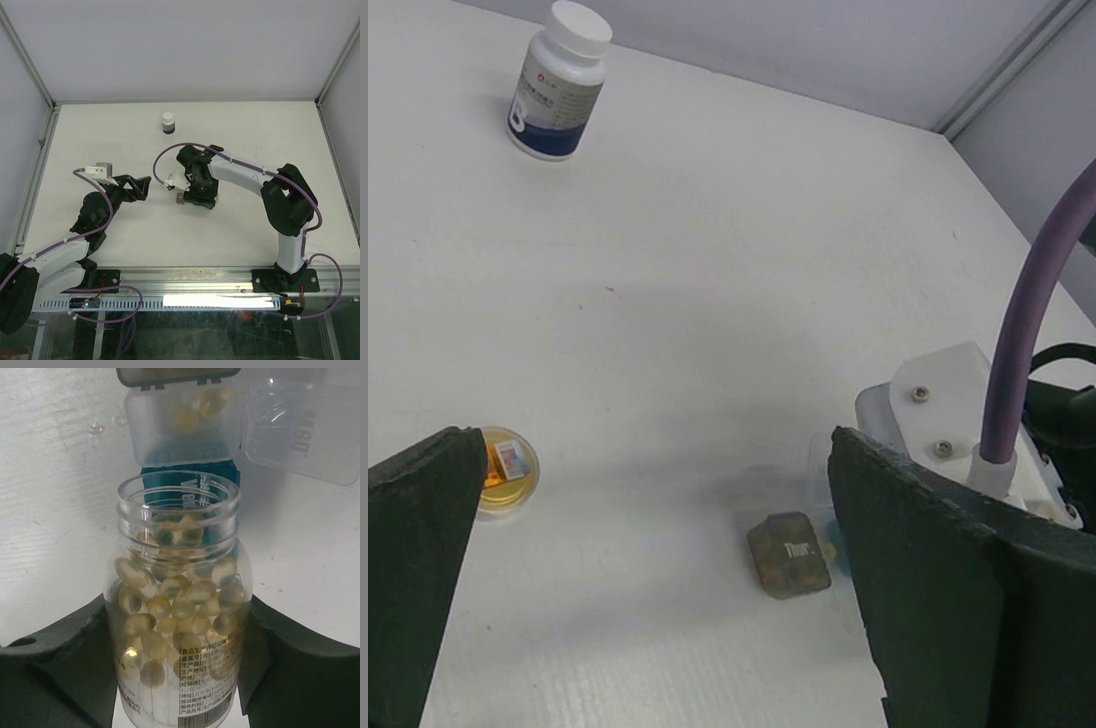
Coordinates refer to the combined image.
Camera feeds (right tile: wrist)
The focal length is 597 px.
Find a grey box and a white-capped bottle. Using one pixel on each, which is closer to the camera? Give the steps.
Grey box: at (787, 554), depth ≈ 28.7 cm
White-capped bottle: at (560, 82), depth ≈ 35.9 cm
Compare the depths: 28.7 < 35.9
Closer to the camera: grey box
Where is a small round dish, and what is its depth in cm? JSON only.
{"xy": [504, 468], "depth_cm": 25.6}
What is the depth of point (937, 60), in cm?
72.1
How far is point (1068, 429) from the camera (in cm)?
22.3
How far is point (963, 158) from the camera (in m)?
0.829
